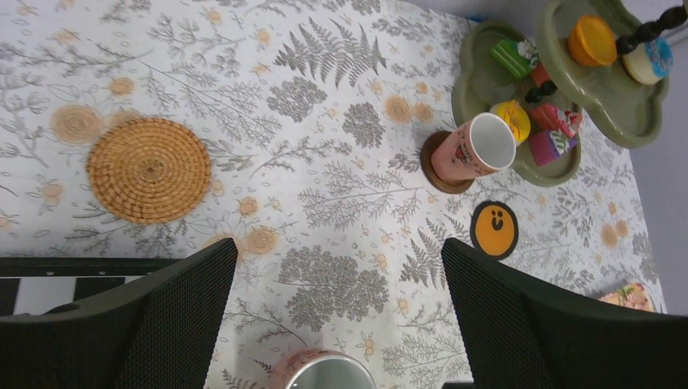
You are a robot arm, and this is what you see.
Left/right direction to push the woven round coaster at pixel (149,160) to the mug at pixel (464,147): right.
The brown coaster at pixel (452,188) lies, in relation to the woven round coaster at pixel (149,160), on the right side of it in the image.
